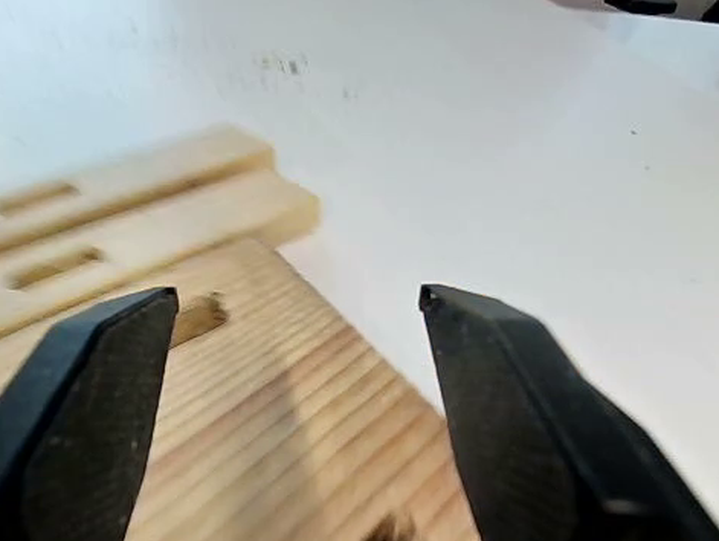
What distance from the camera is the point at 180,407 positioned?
115mm

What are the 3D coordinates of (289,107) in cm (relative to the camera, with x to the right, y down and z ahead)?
(-4.6, -10.6, 29.8)

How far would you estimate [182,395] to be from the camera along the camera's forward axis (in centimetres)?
11.8

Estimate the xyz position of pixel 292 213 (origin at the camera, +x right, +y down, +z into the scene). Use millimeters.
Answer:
(-30, -25, 202)

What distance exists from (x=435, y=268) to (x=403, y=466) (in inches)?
4.64

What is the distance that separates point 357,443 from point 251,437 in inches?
1.06

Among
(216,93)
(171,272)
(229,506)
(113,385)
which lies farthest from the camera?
(216,93)

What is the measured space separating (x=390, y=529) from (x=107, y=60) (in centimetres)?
32.3

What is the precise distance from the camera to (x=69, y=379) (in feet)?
0.194

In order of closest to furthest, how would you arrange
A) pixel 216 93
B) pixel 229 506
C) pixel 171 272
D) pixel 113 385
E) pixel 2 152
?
pixel 113 385 → pixel 229 506 → pixel 171 272 → pixel 2 152 → pixel 216 93

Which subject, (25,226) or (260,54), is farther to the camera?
(260,54)

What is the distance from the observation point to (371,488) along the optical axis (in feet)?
0.362

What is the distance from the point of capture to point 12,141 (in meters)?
0.218

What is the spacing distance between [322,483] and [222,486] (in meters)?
0.023

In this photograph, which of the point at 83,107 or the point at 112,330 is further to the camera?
the point at 83,107

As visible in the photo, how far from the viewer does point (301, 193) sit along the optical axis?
212 mm

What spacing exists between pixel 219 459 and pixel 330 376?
0.122 ft

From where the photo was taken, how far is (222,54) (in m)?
0.331

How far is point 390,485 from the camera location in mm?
112

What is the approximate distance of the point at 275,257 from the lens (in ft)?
0.536

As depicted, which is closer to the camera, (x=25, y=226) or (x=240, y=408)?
(x=240, y=408)

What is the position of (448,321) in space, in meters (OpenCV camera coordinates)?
(0.017, 0.010, 0.092)

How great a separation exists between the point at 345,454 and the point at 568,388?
0.219 ft
